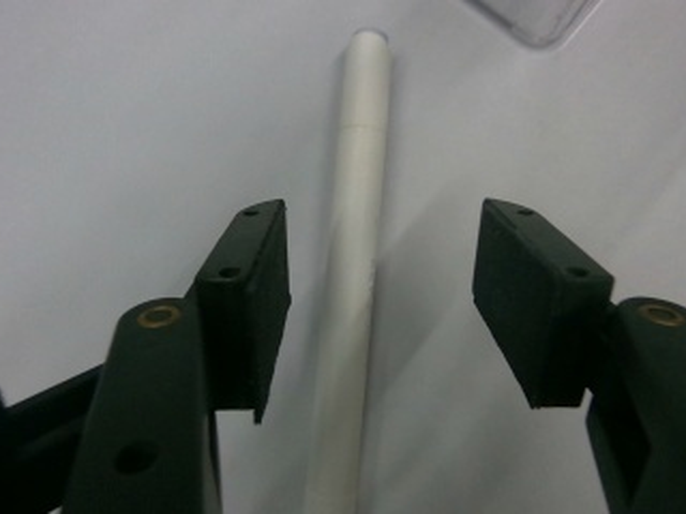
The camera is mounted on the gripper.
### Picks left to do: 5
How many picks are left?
There are 5 picks left.

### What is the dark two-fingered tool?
Gripper

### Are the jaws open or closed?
They are open

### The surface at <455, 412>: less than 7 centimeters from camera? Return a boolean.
False

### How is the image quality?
The image is a bit soft and grainy, with dim, greyish lighting.

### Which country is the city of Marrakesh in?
Morocco

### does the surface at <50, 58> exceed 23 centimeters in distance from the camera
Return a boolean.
False

